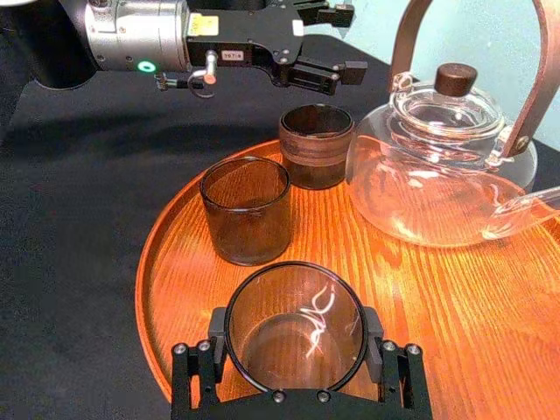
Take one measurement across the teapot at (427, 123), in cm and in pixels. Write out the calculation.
Real size ≈ 12.5 cm
Endpoints: (360, 123), (539, 123)
Size in the image = 539 - 360 = 179 px
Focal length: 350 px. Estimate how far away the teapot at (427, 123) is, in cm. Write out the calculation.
Depth = focal length · real size / size in the image = 350 · 12.5 / 179 = 24.4 cm
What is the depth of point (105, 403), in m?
0.198
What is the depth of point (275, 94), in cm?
52.9
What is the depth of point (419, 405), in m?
0.133
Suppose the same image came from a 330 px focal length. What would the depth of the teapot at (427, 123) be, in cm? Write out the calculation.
Depth = focal length · real size / size in the image = 330 · 12.5 / 179 = 23.0 cm
